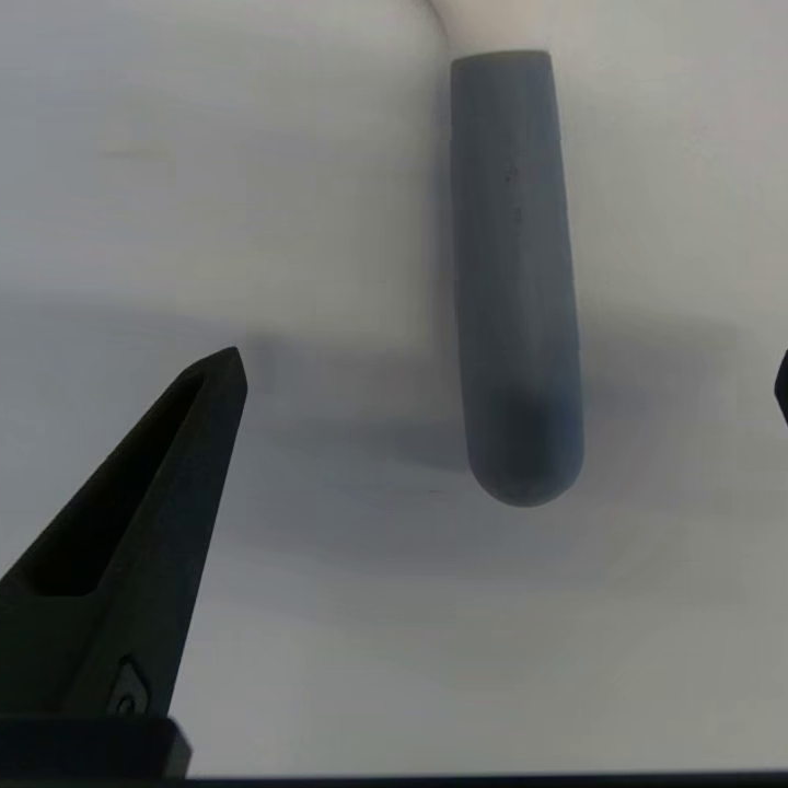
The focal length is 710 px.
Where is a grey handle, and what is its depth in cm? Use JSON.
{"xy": [517, 310], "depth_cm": 13.1}
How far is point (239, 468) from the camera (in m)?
0.158
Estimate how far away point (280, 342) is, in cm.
14.9
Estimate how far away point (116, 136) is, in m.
0.133
